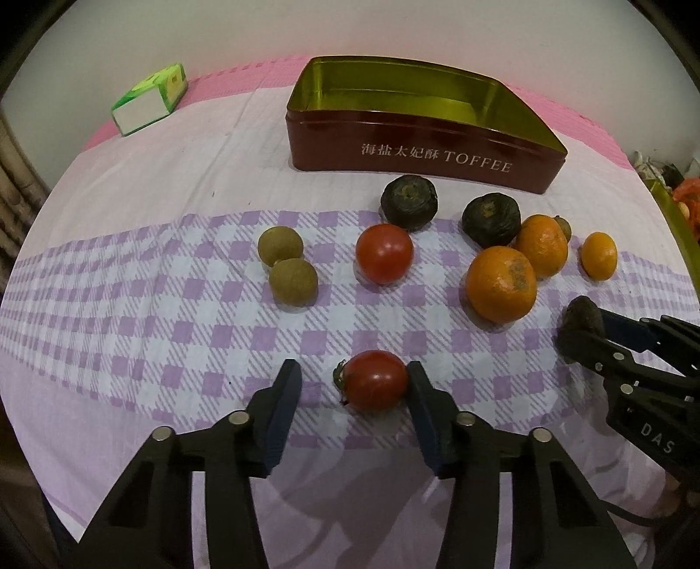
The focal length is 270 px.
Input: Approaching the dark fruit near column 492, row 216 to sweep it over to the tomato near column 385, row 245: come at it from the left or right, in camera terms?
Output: Right.
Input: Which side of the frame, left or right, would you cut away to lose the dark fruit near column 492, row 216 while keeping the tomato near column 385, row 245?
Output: Right.
